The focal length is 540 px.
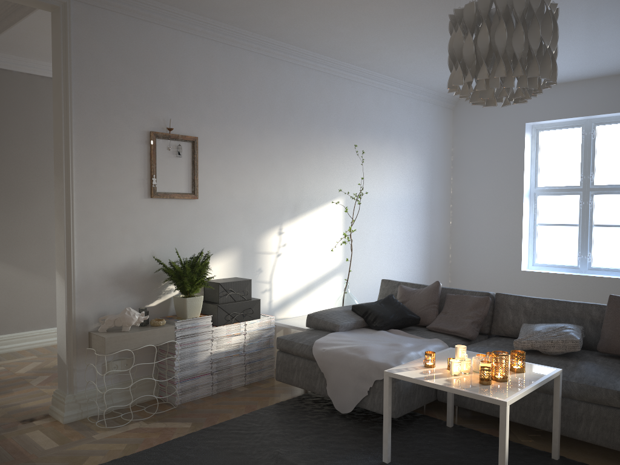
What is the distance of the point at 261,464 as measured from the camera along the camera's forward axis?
2.86 meters

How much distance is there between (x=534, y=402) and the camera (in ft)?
10.3

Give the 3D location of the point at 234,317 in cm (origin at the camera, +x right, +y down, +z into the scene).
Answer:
(-58, 58, 408)

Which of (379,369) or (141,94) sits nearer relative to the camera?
(379,369)

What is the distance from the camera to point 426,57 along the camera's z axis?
16.3 ft

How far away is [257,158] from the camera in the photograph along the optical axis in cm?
451

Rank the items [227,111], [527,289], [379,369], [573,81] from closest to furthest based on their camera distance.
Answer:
1. [379,369]
2. [227,111]
3. [573,81]
4. [527,289]

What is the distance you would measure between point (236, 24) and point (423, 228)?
11.1 ft

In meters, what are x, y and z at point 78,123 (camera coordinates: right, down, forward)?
(-1.48, -0.75, 3.42)

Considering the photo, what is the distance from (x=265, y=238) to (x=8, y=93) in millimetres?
2839

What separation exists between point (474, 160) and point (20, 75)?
5.07 meters

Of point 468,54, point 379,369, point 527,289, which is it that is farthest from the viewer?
point 527,289

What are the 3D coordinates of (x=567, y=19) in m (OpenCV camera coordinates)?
(1.90, -1.64, 3.96)

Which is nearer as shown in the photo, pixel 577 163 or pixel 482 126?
pixel 577 163

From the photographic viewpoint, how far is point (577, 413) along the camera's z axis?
298 cm

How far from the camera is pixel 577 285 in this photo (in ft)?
19.3

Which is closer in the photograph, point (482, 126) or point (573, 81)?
point (573, 81)

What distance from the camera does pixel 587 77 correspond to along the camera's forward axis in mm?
5654

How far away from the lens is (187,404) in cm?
375

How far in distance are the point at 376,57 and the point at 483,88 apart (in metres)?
3.43

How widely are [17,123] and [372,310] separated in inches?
149

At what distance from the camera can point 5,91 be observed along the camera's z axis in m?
5.03

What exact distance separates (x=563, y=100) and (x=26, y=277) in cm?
591
